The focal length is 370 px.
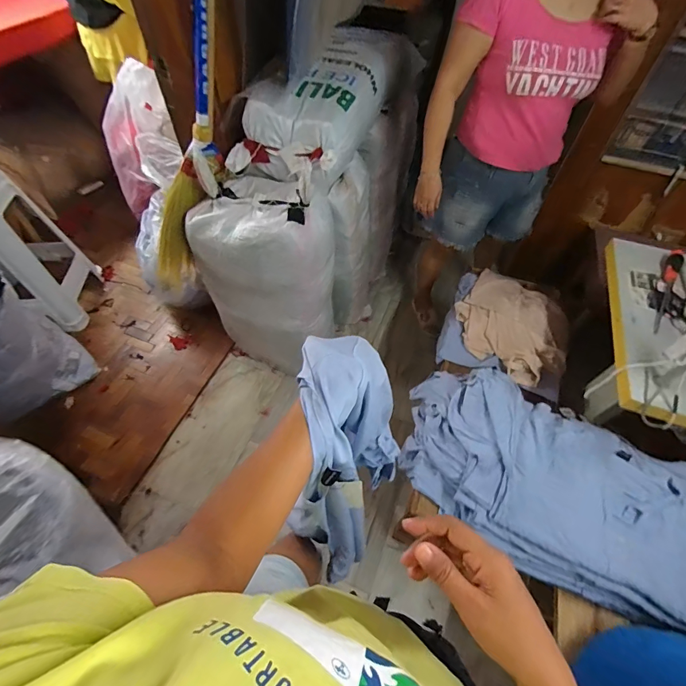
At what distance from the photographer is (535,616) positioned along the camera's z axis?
272 mm

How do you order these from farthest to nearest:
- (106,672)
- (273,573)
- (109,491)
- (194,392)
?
(194,392) → (109,491) → (273,573) → (106,672)

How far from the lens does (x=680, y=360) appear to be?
71.0 centimetres

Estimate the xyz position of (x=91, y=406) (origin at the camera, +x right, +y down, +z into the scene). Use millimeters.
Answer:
(-1138, 289, 1670)

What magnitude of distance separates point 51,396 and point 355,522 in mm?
1580

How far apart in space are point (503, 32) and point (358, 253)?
773 millimetres

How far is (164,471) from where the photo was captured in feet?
4.618

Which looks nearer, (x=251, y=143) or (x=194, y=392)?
(x=251, y=143)

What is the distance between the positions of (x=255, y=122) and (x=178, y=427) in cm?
116.7

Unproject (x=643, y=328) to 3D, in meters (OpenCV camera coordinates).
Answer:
(0.678, -0.032, 0.833)

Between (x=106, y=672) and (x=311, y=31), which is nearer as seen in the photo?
(x=106, y=672)

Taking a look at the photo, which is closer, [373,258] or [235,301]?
[235,301]

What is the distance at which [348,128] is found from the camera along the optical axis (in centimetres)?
114.7

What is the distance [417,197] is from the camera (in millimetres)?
1151

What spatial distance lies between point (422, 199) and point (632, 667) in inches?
44.84

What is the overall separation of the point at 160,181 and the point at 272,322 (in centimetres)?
72.1

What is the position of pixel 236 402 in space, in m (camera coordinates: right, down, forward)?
(-0.457, 0.253, 1.575)

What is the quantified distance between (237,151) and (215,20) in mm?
312

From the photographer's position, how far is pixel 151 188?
6.717ft

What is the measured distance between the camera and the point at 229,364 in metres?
1.696

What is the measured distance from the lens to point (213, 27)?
989 millimetres

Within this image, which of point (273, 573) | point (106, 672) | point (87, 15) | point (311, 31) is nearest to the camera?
point (106, 672)

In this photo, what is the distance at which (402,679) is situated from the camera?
24.3 cm
